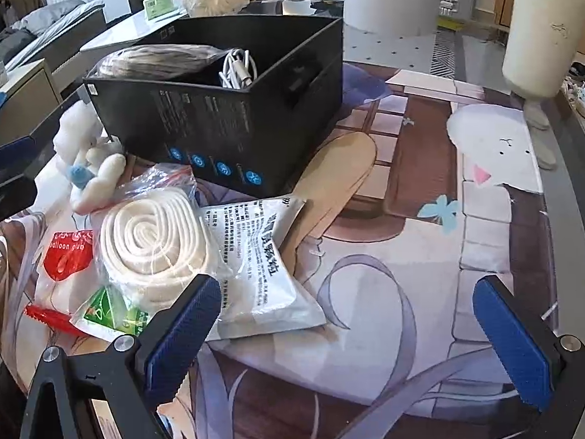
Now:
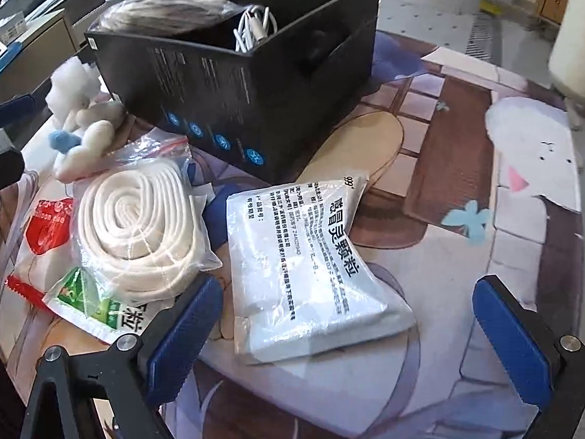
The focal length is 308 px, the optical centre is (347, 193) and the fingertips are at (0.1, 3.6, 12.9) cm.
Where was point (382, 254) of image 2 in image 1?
[369, 247]
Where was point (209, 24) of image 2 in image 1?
[197, 68]
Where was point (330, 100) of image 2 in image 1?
[312, 126]
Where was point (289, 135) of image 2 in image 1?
[281, 157]
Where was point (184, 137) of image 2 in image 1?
[188, 167]
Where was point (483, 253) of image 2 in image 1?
[457, 236]
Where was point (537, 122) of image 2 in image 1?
[494, 123]
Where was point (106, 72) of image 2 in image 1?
[105, 115]
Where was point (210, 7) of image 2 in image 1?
[196, 52]
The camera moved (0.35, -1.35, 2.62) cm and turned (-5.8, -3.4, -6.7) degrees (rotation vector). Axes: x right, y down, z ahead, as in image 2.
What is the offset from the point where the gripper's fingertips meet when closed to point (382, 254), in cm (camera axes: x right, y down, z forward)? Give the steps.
In image 1: (369, 247)
Lens distortion: small
Without the rotation = (369, 247) rotated by (5.8, 3.4, 6.7) degrees = (382, 219)
Shift in y = 219 - 254 = -35 px
Pixels from centre = 219 - 193 = 26 px
Depth = (focal length * move down - pixels from centre * move ahead) / shift = (308 * (-1.35) - 26 * 2.62) / (-35) = (-415.8 - 68.12) / (-35) = -483.92 / (-35) = 13.8 cm
Right of the camera = (x - centre x) * depth / focal length = (382 - 347) * 13.8 / 308 = 1.6 cm
Down from the camera = (y - centre y) * depth / focal length = (254 - 193) * 13.8 / 308 = 2.7 cm
From the fingertips = (right, down, depth) - fingertips = (1.6, 2.7, 13.8) - (0.1, 3.6, 12.9) = (1.5, -0.9, 0.9) cm
Between the fingers? maybe
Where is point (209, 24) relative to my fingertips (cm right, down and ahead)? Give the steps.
In image 1: (197, 68)
Lens distortion: too large to triangulate
Depth by eye: about 17.4 cm
Right of the camera: about -9.6 cm
Down from the camera: about -11.7 cm
From the fingertips = (right, down, depth) - fingertips = (-9.6, -11.7, 17.4) - (0.1, 3.6, 12.9) = (-9.7, -15.3, 4.5) cm
Between the fingers? no
